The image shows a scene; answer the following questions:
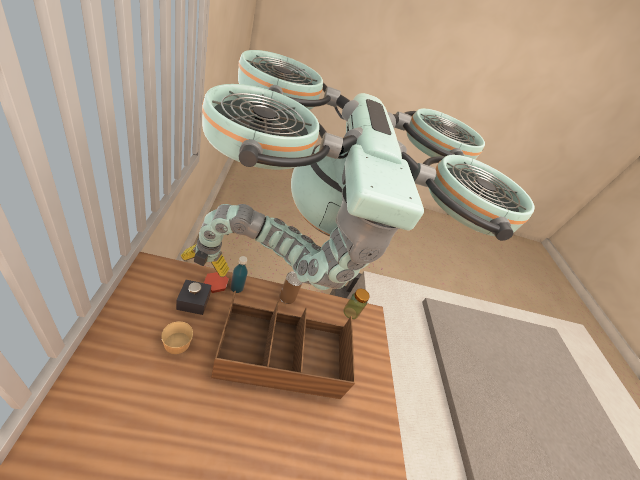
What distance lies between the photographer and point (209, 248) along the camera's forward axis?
0.912 metres

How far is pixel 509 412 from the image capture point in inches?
59.05

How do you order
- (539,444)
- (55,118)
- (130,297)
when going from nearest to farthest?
(55,118) < (130,297) < (539,444)

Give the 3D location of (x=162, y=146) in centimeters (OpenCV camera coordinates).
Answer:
(-59.7, -35.4, 119.3)

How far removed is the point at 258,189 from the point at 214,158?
63.6 cm

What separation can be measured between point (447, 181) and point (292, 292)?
70.3cm

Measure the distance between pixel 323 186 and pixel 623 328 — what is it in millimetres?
3771

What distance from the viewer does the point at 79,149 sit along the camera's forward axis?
67.9 centimetres

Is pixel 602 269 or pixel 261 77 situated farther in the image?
pixel 602 269

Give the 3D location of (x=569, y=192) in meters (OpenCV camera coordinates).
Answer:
(2.820, -0.537, 3.560)

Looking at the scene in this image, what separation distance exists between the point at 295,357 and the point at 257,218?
499 mm

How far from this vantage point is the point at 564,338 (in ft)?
6.852

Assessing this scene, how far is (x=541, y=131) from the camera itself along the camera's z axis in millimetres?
3104

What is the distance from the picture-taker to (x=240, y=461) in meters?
0.835

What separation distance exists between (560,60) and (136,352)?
143.64 inches

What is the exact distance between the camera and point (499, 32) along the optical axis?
8.428ft

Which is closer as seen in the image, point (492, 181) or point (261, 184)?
point (492, 181)

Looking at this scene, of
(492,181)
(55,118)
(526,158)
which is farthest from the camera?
(526,158)

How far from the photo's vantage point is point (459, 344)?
5.597 ft

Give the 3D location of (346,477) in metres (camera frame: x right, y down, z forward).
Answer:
(0.074, 0.666, 0.884)

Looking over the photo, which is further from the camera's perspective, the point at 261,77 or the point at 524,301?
the point at 524,301

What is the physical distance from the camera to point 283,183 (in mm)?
3216

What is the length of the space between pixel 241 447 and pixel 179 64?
1244 millimetres
